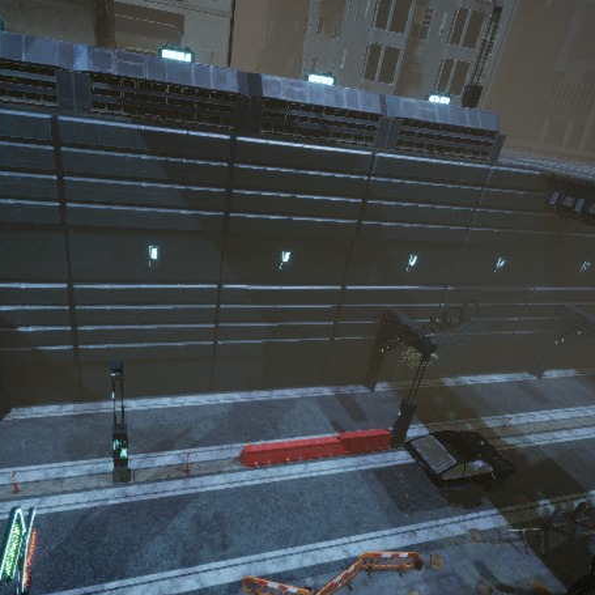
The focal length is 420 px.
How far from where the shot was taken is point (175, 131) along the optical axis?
15.0 meters

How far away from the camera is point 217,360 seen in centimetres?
1986

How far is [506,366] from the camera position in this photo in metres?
27.6

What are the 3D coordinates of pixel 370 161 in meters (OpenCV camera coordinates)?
(2.93, -5.55, 18.06)

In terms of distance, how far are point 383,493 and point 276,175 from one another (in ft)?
44.0

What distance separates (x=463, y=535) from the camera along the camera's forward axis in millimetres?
15612

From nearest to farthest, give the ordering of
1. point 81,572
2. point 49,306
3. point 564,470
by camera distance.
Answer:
1. point 81,572
2. point 49,306
3. point 564,470

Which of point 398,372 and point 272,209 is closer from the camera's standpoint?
point 272,209

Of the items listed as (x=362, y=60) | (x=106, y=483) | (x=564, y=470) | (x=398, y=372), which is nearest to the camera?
(x=106, y=483)

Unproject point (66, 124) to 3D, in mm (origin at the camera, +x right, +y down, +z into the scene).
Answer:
(-7701, -5681, 13628)

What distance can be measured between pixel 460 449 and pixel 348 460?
456 centimetres

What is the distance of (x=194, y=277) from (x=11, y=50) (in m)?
9.55

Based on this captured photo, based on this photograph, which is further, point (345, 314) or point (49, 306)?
point (345, 314)

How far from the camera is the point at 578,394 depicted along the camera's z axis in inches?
1055

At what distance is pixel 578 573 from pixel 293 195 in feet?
57.0

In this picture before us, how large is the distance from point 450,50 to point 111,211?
92.6 ft

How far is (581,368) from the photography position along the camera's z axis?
1188 inches

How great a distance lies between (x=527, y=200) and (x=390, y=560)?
17.6 metres

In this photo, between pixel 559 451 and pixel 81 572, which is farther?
pixel 559 451

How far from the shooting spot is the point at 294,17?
4160 centimetres

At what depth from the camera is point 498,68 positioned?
164 feet

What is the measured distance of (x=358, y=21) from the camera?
100ft

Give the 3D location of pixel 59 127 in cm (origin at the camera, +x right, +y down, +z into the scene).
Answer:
(-792, -560, 1360)
